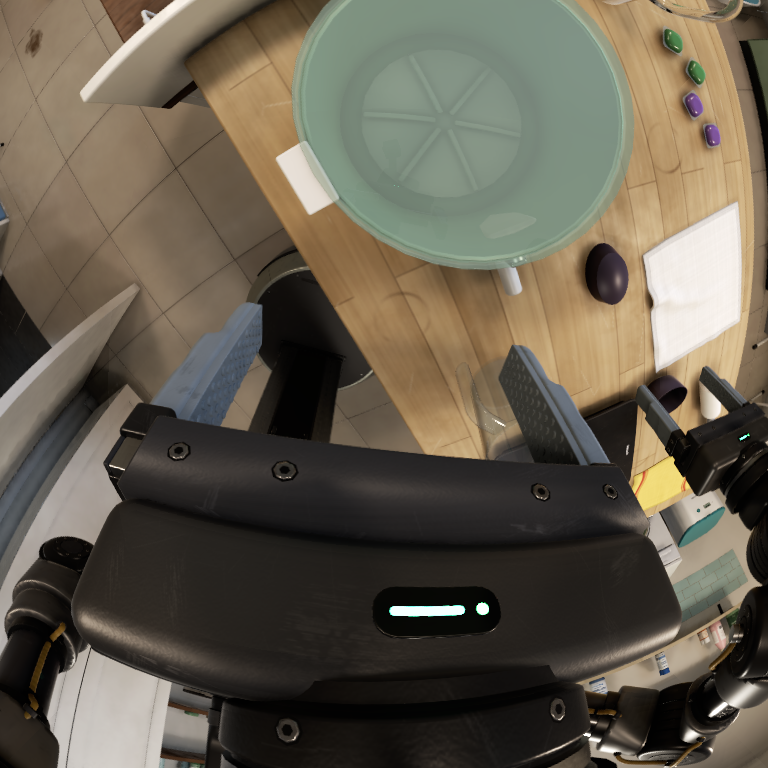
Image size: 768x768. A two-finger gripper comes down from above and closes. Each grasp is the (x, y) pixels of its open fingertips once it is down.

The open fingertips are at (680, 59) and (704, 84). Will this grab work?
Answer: Yes

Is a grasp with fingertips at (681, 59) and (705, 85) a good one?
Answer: Yes

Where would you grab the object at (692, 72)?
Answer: [[687, 85], [695, 57]]

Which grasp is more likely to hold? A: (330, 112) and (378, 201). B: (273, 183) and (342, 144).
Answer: B

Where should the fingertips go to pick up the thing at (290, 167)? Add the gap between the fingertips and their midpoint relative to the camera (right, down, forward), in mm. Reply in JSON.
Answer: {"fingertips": [[287, 191], [341, 161]], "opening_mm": 47, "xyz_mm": [-53, -157, 229]}

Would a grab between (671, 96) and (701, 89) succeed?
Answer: No

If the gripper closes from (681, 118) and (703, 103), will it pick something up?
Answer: Yes

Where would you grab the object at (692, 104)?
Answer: [[674, 105], [704, 101]]

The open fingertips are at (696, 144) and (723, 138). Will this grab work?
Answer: Yes

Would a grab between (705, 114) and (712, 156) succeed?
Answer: Yes

